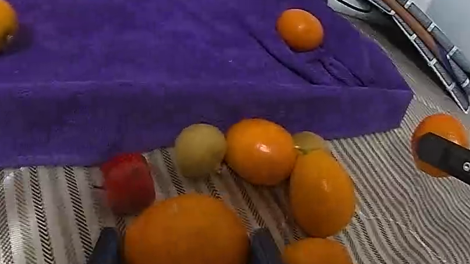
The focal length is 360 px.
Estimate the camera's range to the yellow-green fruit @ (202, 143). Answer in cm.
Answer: 15.9
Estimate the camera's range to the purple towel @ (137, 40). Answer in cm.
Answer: 22.5
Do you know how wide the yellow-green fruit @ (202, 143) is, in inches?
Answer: 0.9
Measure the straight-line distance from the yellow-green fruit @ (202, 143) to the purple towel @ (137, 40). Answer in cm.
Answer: 10.2
